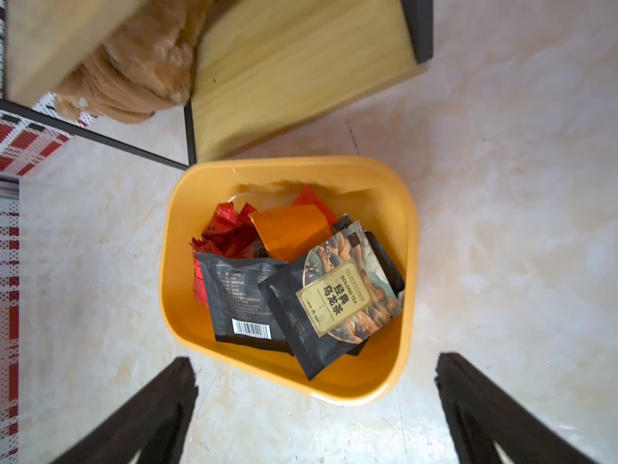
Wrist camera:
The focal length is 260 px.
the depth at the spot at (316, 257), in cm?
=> 19.8cm
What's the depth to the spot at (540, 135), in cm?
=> 19.3cm
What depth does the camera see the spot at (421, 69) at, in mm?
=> 229mm
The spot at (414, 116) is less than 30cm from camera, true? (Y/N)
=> Y
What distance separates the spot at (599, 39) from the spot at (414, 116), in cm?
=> 12.9cm
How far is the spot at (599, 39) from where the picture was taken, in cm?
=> 18.1cm
